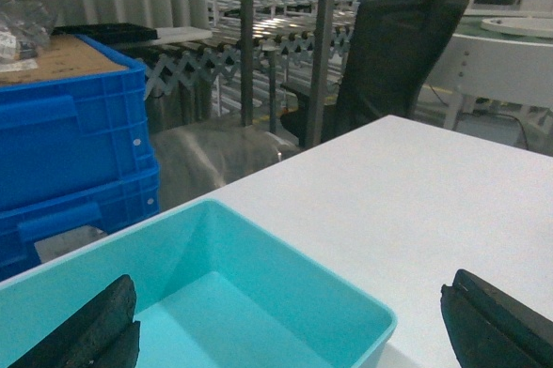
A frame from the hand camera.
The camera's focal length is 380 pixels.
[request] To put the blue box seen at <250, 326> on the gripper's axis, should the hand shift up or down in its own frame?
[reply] It's down in the gripper's frame.
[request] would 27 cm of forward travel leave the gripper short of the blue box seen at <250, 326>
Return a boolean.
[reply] false
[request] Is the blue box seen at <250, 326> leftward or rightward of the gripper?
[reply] Going by the photo, left.
